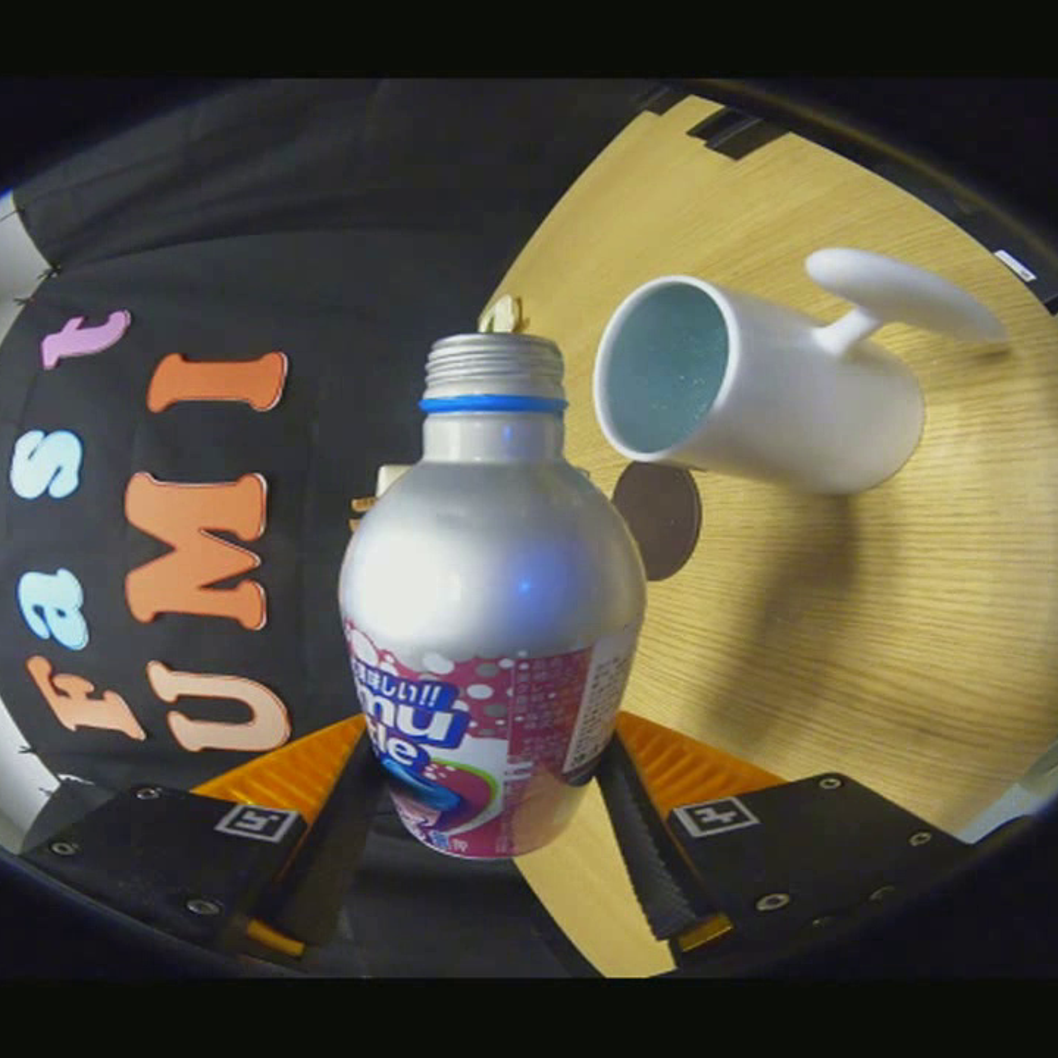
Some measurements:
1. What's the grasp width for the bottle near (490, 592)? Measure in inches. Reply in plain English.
The bottle near (490, 592) is approximately 2.5 in in width.
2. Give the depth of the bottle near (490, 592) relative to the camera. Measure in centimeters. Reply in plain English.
From where the picture was taken, the bottle near (490, 592) is about 8.4 cm away.
